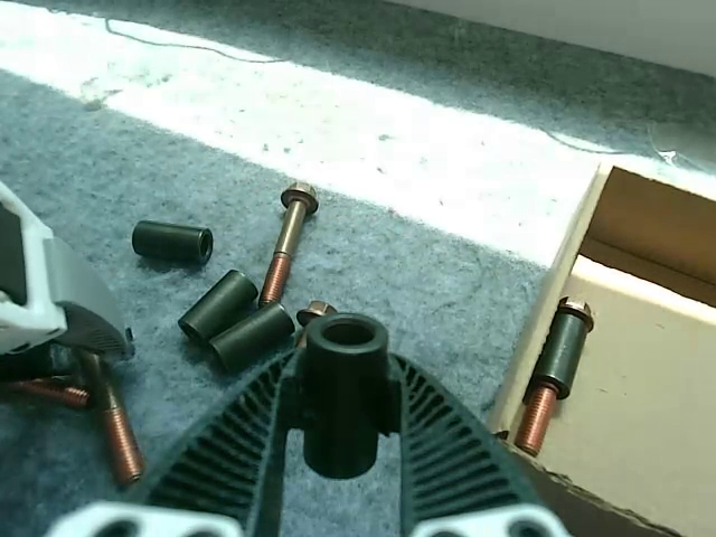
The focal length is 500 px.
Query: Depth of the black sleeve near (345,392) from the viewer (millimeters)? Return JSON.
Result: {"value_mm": 115}
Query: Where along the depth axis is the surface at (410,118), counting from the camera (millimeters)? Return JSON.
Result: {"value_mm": 340}
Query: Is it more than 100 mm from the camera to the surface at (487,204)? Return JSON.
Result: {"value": true}
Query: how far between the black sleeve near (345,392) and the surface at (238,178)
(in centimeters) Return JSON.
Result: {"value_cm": 21.1}
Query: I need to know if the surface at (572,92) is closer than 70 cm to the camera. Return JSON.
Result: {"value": true}
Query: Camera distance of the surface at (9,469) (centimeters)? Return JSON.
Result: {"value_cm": 19.3}
